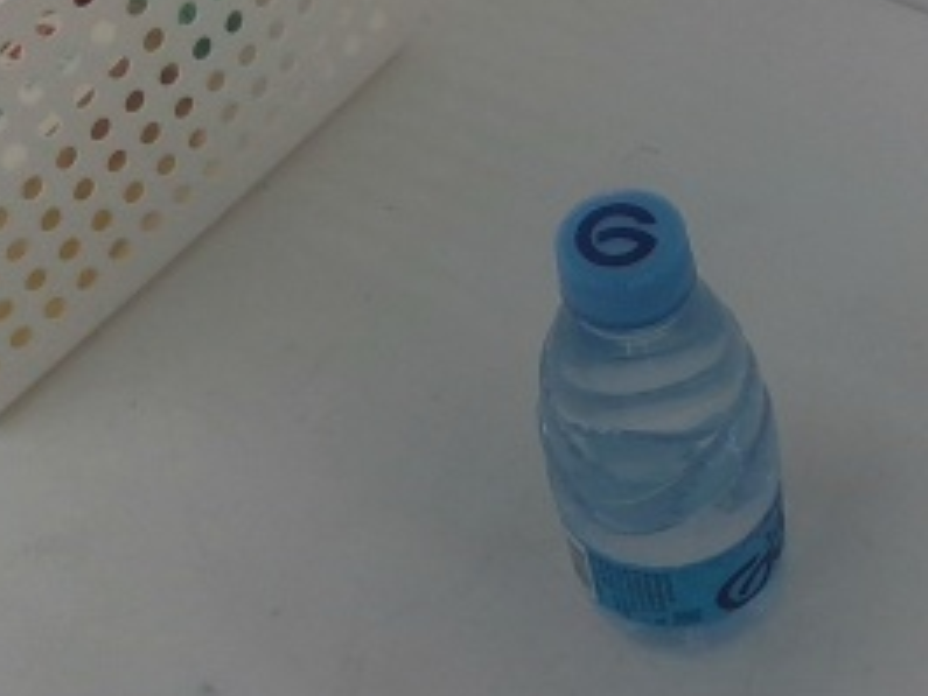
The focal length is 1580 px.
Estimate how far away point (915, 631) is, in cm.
47.8
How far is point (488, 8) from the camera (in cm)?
65.6
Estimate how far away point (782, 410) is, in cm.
52.9
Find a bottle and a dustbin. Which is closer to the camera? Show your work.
Bottle: at (663, 431), depth ~ 38.6 cm
Dustbin: at (134, 96), depth ~ 53.1 cm
Depths: 38.6 < 53.1
Answer: bottle
